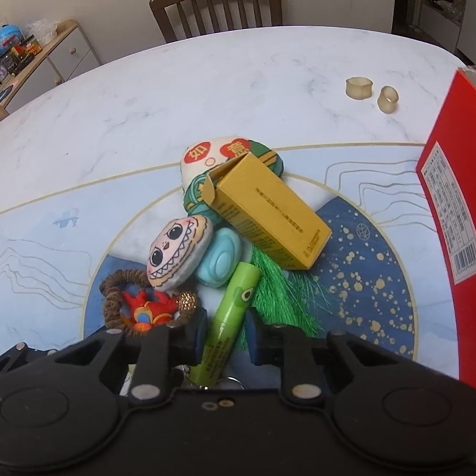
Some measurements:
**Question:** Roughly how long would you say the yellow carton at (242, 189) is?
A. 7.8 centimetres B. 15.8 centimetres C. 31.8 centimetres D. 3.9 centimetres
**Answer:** A. 7.8 centimetres

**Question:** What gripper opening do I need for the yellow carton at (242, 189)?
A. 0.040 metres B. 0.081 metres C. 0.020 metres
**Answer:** A. 0.040 metres

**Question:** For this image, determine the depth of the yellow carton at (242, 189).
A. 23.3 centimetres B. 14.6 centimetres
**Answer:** B. 14.6 centimetres

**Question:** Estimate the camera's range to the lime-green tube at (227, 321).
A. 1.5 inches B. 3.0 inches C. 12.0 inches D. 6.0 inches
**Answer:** D. 6.0 inches

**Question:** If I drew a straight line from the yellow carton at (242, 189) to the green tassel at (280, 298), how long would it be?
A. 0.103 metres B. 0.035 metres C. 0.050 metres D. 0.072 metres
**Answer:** D. 0.072 metres

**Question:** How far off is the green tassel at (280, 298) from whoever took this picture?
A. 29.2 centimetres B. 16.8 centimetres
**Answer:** B. 16.8 centimetres

